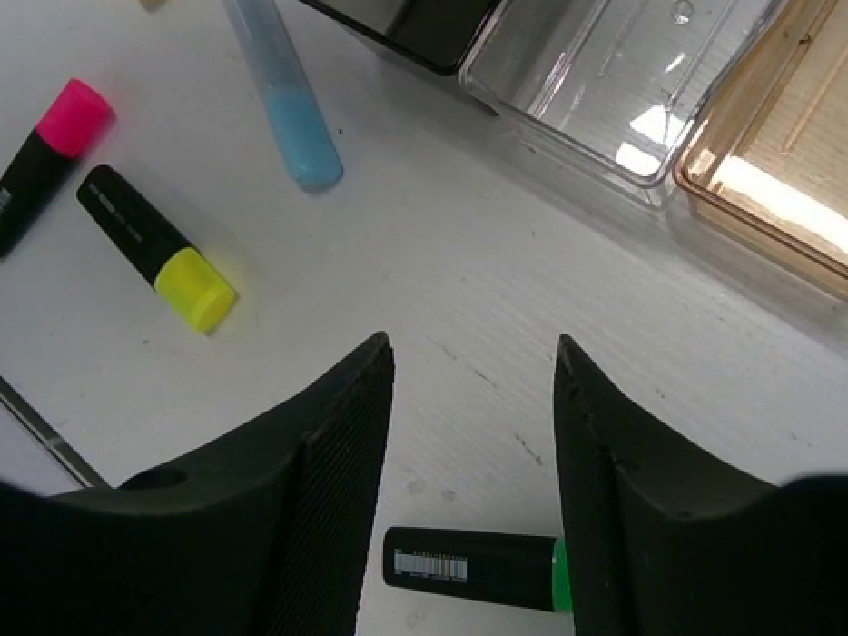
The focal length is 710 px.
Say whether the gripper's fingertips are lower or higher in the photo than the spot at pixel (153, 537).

Higher

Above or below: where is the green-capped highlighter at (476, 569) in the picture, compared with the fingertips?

Below

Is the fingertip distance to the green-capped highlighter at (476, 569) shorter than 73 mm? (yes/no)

No

